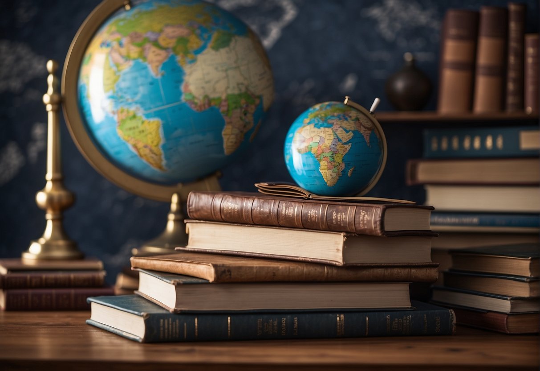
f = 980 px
the small globe at pixel [334, 150]/the brass candlestick farther from lens - The brass candlestick
the hardcover book at pixel [261, 324] measured length - 264 millimeters
the brass candlestick at pixel [53, 187]–the hardcover book at pixel [261, 324] distance - 298 millimeters
object width the small globe at pixel [334, 150] - 76 millimeters
